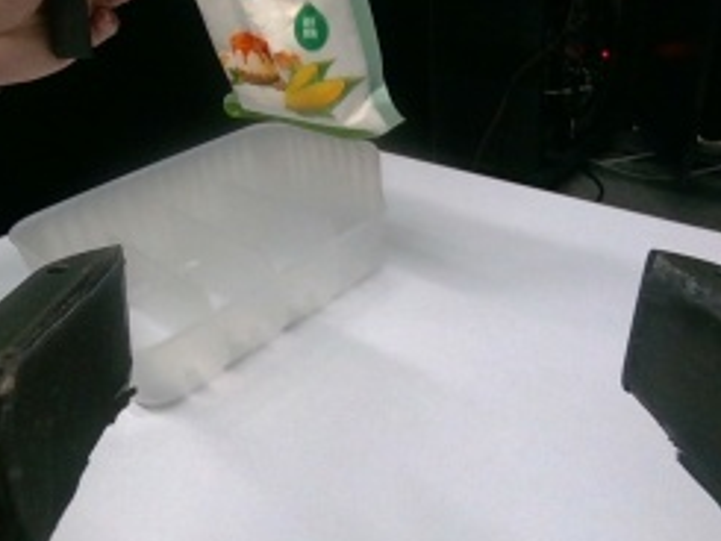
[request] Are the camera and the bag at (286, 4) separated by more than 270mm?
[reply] yes
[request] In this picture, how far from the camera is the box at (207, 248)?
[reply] about 46cm
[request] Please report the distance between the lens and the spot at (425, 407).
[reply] about 37cm
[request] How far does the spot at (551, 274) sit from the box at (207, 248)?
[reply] about 25cm
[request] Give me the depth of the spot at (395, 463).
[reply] about 33cm
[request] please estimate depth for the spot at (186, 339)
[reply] about 36cm
